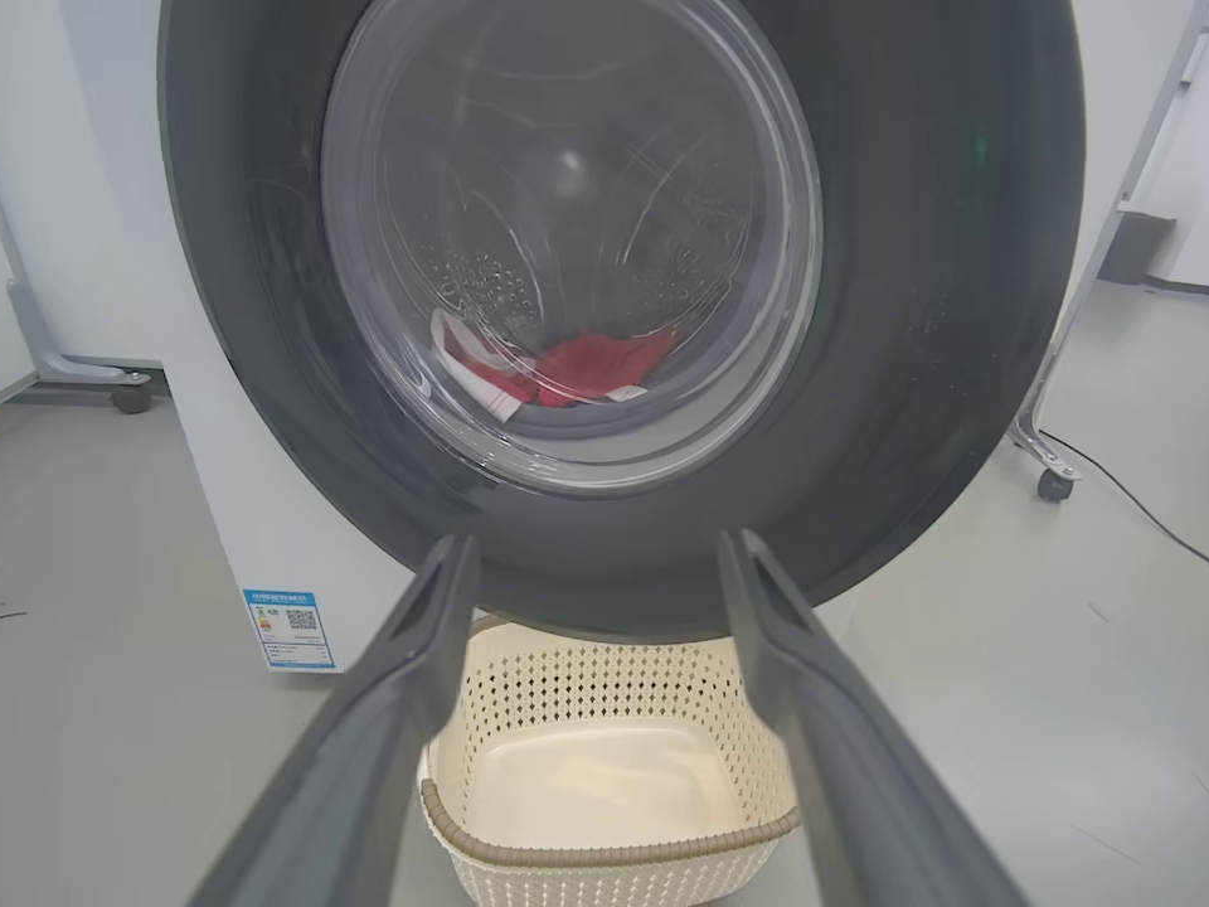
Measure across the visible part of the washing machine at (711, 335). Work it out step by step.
Real size ≈ 44.3 cm
Endpoints: (161, 335), (1049, 335)
Size in the image = 1049 − 161 = 888 px
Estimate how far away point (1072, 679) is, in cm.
60.7
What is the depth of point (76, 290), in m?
0.746
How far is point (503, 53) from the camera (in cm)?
31.6
